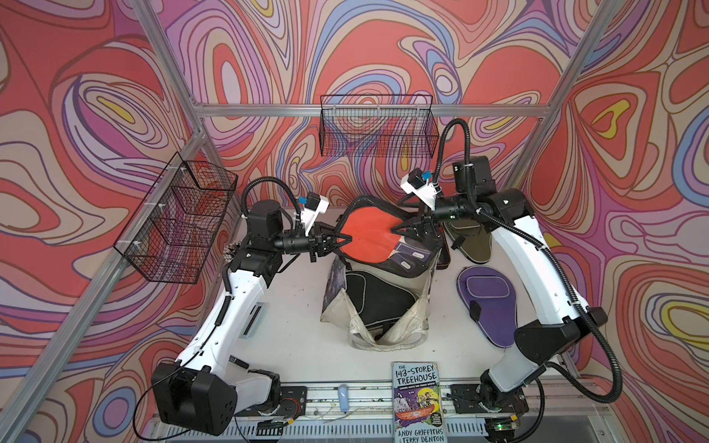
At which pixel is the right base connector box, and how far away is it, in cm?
(498, 429), 71.6 cm
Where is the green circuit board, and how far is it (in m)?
(267, 428), 0.721 m
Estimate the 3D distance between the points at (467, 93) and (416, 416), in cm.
97.8
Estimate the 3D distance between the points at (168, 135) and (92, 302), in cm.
50.8
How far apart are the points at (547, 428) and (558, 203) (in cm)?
65.0
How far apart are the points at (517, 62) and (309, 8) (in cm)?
63.1
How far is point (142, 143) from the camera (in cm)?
71.1
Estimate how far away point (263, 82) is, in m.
0.86
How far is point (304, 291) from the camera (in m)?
0.97
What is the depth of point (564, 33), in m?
0.77
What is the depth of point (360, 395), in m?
0.76
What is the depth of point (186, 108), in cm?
87.5
